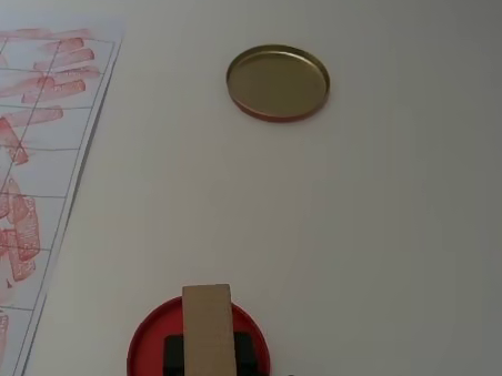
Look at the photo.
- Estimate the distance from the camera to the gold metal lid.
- Maybe 274 millimeters.
